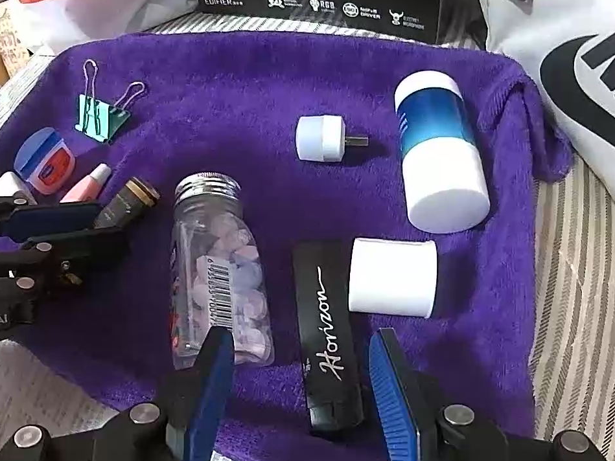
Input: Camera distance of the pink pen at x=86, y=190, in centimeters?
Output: The camera is separated from the pink pen at x=86, y=190 by 20.4 centimeters.
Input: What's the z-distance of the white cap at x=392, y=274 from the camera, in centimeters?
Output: The white cap at x=392, y=274 lies at roughly 14.1 centimeters from the camera.
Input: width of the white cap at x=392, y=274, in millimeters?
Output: From the image, the width of the white cap at x=392, y=274 is estimated at 31 millimeters.
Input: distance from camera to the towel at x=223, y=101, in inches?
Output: The towel at x=223, y=101 has a depth from the camera of 9.3 inches.
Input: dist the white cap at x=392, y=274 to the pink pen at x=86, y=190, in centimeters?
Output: As the crow flies, the white cap at x=392, y=274 to the pink pen at x=86, y=190 is 17.3 centimeters.
